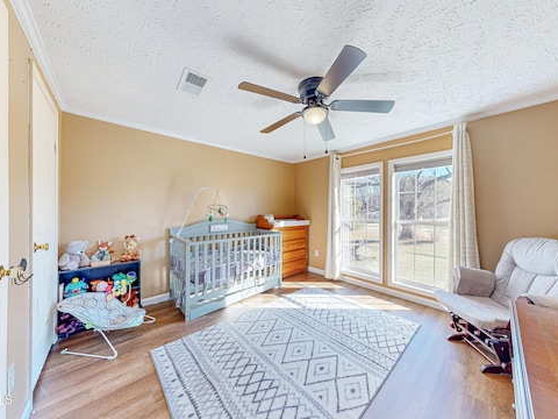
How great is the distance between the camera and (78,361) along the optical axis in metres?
1.92

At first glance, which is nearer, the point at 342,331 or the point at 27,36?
the point at 27,36

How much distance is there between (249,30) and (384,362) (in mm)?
2504

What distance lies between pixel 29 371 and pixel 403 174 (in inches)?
152

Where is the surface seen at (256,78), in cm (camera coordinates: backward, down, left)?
(-178, -102, 16)

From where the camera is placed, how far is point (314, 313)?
2568mm

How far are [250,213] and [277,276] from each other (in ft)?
3.99

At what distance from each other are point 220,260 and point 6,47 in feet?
7.35

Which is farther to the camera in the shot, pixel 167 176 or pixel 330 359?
pixel 167 176

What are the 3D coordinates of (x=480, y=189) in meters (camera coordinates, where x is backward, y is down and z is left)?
(-2.29, -0.22, -2.19)

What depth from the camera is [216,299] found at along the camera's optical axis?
2.79 metres

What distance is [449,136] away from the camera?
8.23 ft

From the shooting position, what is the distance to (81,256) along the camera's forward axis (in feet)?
7.89

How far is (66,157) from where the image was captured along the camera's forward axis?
2473 mm

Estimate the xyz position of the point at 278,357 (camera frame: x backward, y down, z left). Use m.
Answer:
(-1.85, 1.20, -0.01)

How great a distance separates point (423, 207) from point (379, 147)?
3.41ft

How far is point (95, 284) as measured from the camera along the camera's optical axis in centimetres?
244

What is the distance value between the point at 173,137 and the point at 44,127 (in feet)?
4.51

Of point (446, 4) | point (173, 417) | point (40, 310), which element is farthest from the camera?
point (40, 310)

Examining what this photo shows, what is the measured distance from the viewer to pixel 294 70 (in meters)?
1.65

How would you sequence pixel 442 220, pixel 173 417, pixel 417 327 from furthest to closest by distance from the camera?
pixel 442 220 > pixel 417 327 > pixel 173 417

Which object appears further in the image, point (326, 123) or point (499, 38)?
point (326, 123)

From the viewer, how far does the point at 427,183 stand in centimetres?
279
